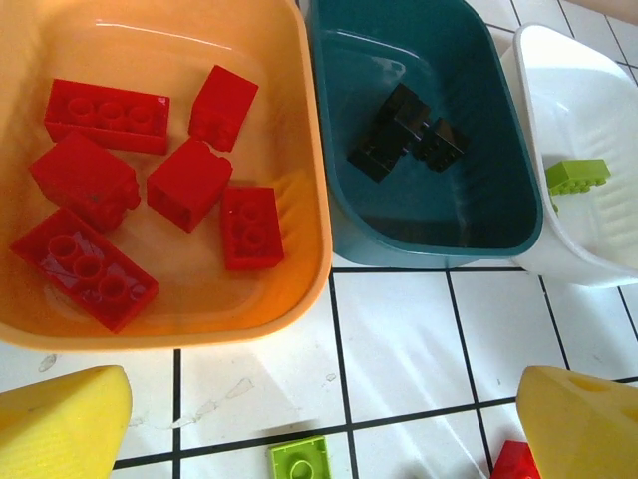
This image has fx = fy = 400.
If the image were rotated a full 360 degrees, which side would the teal tub located at (x=498, y=230) be on, left or right? Right.
In a selfie-style mirrored version of this photo, is the red brick located at (x=515, y=461) on the right side? No.
